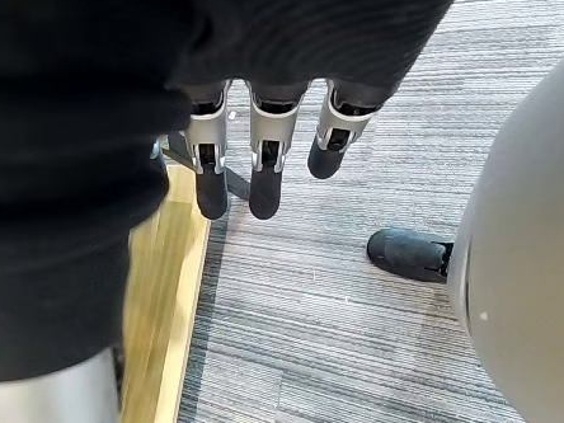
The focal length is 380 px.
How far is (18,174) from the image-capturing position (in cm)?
4.4

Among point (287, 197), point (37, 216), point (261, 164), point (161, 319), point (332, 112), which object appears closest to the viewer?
point (37, 216)

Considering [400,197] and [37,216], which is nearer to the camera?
[37,216]

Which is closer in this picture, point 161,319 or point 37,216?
point 37,216

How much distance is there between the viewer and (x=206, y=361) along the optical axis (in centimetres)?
61.9

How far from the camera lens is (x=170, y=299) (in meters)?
0.544

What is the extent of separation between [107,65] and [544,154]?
141 millimetres

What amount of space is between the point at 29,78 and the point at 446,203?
22.22 inches

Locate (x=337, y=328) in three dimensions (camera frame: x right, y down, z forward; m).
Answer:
(0.080, 0.172, 0.564)

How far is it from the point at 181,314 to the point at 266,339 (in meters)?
0.143

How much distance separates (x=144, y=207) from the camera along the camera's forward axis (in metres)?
0.060

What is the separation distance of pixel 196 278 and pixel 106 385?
506 mm

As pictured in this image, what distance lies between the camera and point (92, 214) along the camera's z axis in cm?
5.1

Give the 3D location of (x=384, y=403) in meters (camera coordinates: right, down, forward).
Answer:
(0.138, 0.262, 0.528)

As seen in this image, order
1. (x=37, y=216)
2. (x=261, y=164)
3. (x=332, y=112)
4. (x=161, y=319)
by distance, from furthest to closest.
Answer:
(x=161, y=319) > (x=261, y=164) > (x=332, y=112) > (x=37, y=216)

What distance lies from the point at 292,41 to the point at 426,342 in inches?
20.96

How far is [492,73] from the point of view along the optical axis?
0.558m

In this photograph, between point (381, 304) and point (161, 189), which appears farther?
point (381, 304)

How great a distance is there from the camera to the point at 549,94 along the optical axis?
0.478 ft

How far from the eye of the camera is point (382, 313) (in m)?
0.549

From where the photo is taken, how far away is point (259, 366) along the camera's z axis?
590 mm

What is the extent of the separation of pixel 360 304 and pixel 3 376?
54.5 centimetres

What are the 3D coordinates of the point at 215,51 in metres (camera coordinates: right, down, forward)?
(-0.013, -0.030, 0.072)
